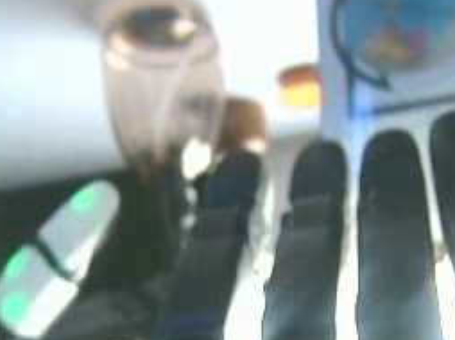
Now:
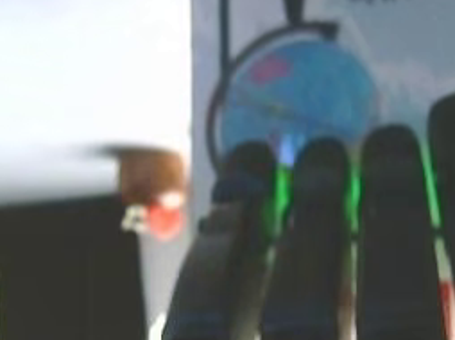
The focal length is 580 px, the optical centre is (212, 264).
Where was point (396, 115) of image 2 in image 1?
out of view
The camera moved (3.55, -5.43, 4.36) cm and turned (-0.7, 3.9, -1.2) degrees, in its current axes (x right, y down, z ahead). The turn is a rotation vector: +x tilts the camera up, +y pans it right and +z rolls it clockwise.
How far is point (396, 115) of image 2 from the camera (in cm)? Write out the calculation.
In image 1: out of view, so can't triangulate
Depth by eye ≈ 17.3 cm
